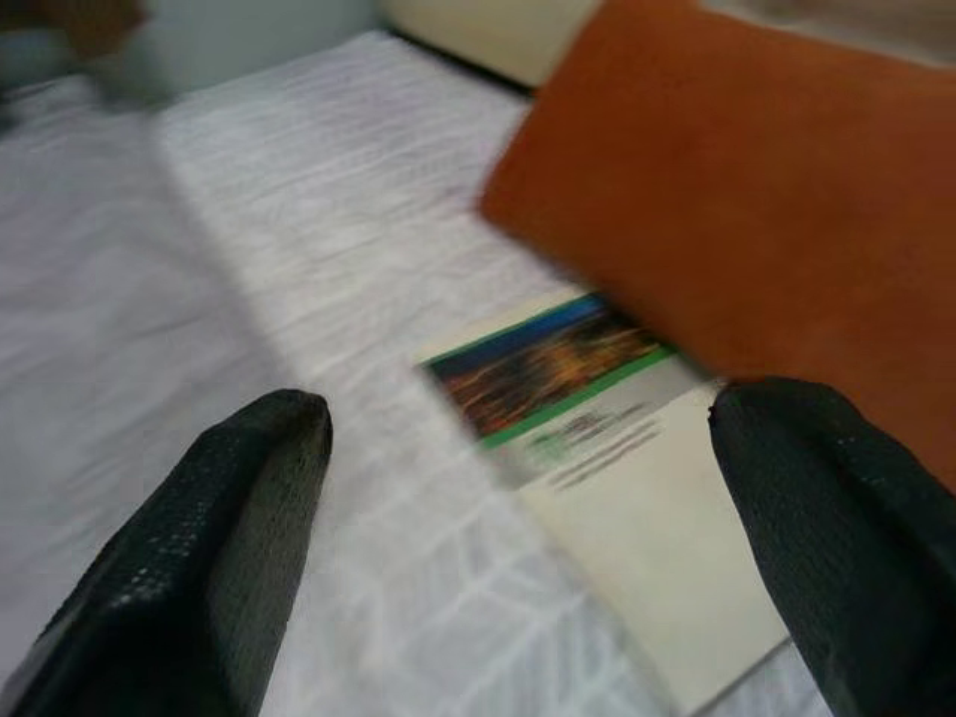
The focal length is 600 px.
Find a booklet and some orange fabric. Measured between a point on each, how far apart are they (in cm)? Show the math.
Booklet: pixel (586, 411), depth ≈ 41.6 cm
Orange fabric: pixel (749, 179), depth ≈ 39.0 cm
Difference in the image plane ≈ 18.4 cm
Depth difference = 41.6 - 39.0 = 2.6 cm
Distance = sqrt(difference in the image plane^2 + depth difference^2) = sqrt(18.4^2 + 2.6^2) = 18.6 cm
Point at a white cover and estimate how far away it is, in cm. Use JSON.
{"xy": [330, 171], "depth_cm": 67.8}
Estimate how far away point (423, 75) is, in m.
0.840
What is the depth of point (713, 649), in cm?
30.8
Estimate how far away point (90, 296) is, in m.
0.510
